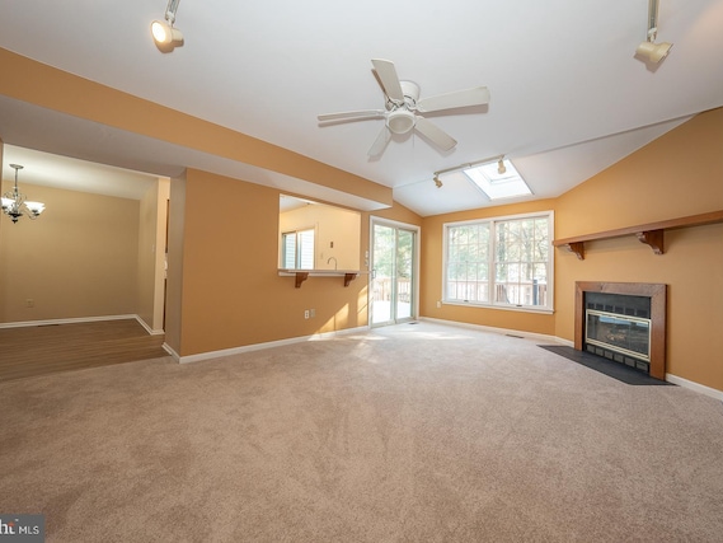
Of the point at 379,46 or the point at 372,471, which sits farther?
the point at 379,46

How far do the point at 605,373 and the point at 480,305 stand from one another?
2534 millimetres

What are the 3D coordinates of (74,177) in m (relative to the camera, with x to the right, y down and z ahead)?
(-4.93, -1.61, 5.15)

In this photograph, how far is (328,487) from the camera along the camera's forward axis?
150cm

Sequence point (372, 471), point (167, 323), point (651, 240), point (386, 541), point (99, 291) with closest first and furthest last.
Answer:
point (386, 541), point (372, 471), point (651, 240), point (167, 323), point (99, 291)

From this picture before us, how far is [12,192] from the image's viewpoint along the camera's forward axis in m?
5.15

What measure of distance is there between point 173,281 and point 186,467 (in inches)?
108

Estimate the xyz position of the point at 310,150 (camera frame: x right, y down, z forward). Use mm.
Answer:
(-611, -1457, 3598)

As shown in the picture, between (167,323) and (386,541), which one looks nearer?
(386,541)

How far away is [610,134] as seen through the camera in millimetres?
2986

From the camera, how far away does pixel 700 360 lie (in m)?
2.78

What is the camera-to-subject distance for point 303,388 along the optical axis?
108 inches

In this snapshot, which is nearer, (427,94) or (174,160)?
(427,94)

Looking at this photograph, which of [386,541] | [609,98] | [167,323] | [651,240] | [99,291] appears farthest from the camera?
[99,291]

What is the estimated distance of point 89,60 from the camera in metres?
2.14

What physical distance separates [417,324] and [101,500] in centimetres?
536

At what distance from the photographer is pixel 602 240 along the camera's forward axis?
3.94 metres

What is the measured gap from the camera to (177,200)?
3.76 meters

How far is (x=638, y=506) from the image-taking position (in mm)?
1386

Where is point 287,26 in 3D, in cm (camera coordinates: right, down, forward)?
(-45, -151, 184)

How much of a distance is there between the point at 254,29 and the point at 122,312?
6921 millimetres

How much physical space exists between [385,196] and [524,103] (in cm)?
264

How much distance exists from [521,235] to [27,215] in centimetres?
898
